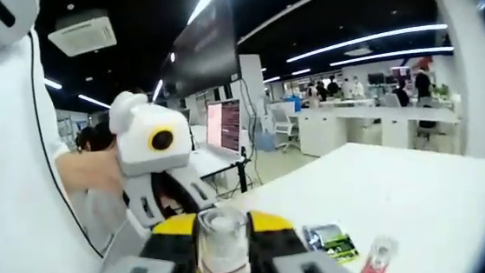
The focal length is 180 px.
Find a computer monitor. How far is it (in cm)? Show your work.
Pixel: (222, 114)
Opposite edges: (223, 101), (223, 147)
Apparent size = 147 - 101 = 46 px
True size ~ 21.1 cm
Depth = focal length * true size / apparent size = 180 * 21.1 / 46 = 82.6 cm
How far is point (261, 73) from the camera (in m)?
4.833
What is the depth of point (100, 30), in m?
1.809
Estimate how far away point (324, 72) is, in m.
5.128
